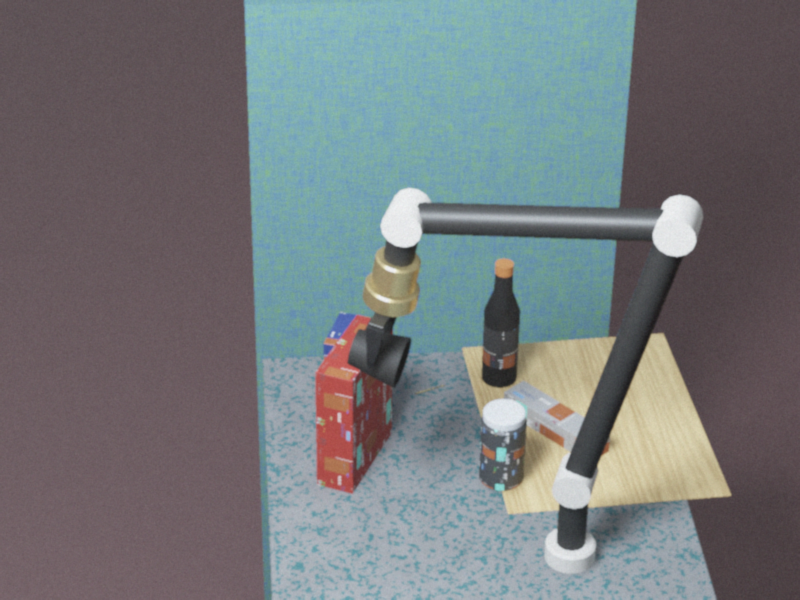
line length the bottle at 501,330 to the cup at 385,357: 48 centimetres.
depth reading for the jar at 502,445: 323 centimetres.
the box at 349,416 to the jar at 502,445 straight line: 24 centimetres.
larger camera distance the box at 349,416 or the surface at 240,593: The surface at 240,593.
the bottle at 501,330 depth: 344 centimetres.
